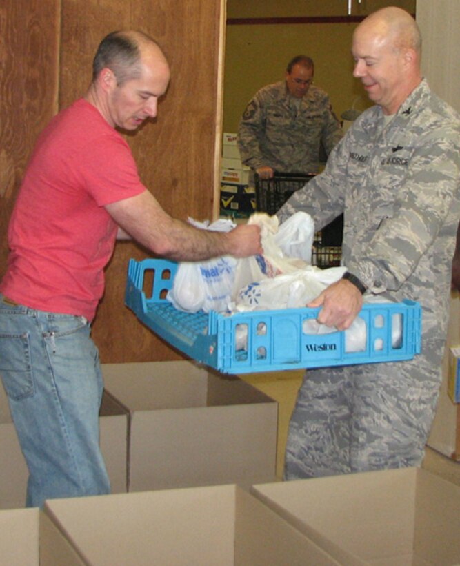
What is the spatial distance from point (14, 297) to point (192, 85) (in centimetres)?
172

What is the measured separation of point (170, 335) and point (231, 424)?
912 millimetres

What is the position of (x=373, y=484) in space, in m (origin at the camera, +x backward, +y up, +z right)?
(-2.04, -0.47, 0.34)

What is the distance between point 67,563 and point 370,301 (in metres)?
1.08

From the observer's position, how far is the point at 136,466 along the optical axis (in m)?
3.01

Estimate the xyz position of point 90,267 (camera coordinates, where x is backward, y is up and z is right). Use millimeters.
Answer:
(-2275, 41, -365)

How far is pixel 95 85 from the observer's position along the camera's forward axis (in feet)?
7.59

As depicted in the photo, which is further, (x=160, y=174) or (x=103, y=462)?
(x=160, y=174)

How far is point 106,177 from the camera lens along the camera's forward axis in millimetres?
2121

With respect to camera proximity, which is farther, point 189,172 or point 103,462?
point 189,172

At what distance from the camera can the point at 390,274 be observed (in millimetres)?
2303

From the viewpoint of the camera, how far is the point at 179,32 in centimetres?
361

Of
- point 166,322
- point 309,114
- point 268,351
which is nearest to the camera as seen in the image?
point 268,351

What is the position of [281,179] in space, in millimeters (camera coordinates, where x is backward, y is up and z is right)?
(-4859, 577, 290)

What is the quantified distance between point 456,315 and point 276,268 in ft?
5.72

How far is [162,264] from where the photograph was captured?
2.84 meters

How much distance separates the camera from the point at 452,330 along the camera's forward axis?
3.95 m

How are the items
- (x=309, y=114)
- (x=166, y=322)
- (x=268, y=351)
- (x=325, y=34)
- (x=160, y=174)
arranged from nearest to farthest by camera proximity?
(x=268, y=351), (x=166, y=322), (x=160, y=174), (x=309, y=114), (x=325, y=34)

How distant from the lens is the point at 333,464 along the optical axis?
2.80 metres

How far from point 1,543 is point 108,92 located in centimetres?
119

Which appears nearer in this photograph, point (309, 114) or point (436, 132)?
point (436, 132)

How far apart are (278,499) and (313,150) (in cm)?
482

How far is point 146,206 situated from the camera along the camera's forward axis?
85.7 inches
